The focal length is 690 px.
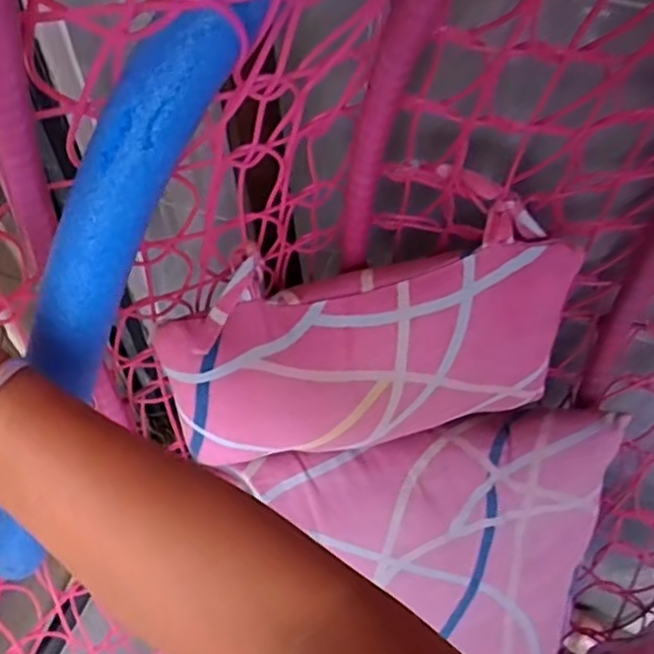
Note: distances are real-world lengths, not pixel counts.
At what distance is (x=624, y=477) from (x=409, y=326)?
12.85 inches

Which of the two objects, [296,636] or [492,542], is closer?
[296,636]

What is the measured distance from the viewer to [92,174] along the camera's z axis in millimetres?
293

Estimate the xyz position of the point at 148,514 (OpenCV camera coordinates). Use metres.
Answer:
(-0.073, 0.076, 0.273)

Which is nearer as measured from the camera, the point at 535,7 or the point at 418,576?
the point at 535,7

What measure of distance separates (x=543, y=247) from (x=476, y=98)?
14.7cm

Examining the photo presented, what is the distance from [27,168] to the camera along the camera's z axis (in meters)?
0.298

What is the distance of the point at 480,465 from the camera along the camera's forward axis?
0.654 meters

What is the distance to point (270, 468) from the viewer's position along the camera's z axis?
632 millimetres

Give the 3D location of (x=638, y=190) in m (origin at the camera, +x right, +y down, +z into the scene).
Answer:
(0.233, -0.101, 0.537)

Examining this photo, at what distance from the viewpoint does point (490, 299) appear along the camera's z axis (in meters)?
0.530

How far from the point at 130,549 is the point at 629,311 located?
0.500m

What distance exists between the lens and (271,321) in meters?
0.515

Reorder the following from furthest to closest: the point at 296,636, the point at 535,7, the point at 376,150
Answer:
1. the point at 376,150
2. the point at 535,7
3. the point at 296,636

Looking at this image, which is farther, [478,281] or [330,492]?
[330,492]

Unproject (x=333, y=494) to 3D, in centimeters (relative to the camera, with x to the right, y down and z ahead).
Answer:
(0.6, 15.8, 64.1)

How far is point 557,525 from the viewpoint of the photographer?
2.187 feet

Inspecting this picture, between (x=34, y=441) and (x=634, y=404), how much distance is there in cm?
73.8

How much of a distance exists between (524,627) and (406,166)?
1.561ft

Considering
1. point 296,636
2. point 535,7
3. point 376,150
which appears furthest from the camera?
point 376,150

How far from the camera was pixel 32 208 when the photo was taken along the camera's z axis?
0.333m

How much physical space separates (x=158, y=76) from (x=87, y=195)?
59 millimetres

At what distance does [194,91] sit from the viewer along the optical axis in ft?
0.928
